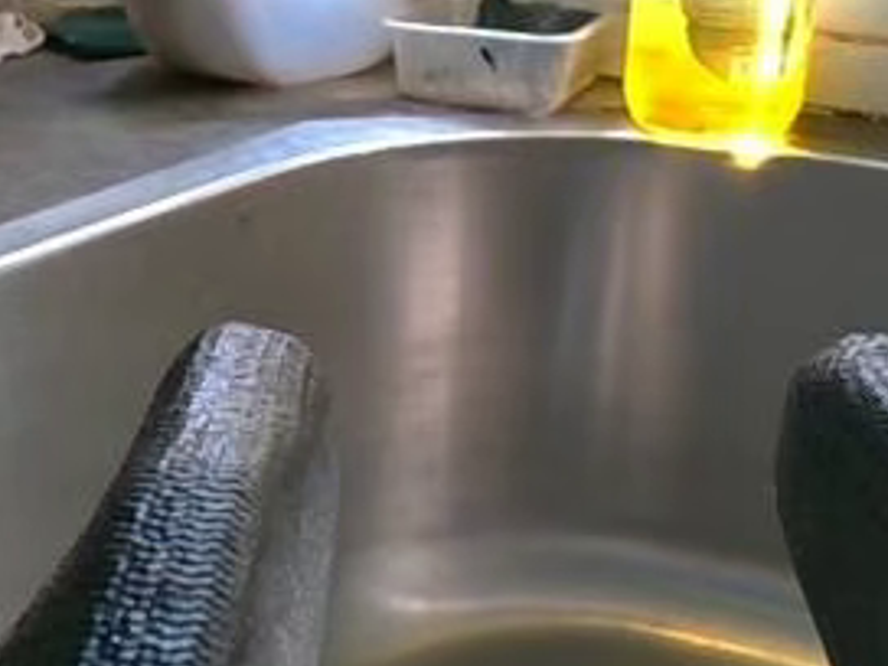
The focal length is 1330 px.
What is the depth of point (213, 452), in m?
0.077
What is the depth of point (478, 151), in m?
0.503
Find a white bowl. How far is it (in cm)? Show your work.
Pixel: (272, 24)
Endpoints: (132, 17), (396, 17)
Size in the image = 396 − 132 = 264 px
Actual size ≈ 11.4 cm
Distance from the camera = focal length × actual size / size in the image = 1330 × 11.4 / 264 = 57.4 cm
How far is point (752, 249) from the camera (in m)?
0.507
